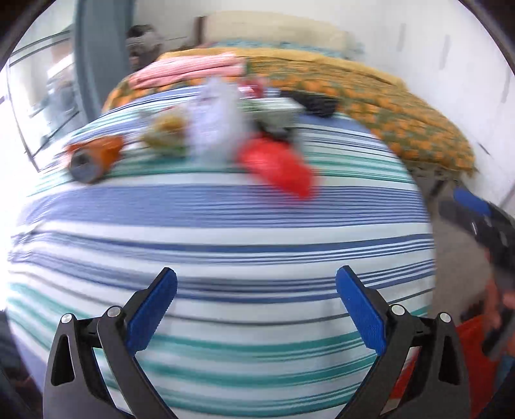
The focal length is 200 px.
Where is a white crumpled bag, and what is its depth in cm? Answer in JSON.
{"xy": [213, 119], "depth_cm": 15.5}
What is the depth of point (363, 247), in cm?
14.7
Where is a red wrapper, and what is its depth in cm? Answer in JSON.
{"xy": [276, 166], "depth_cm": 15.4}
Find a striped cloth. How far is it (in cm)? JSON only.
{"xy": [225, 225], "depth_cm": 15.5}
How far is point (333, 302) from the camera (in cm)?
11.8
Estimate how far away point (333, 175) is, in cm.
20.6
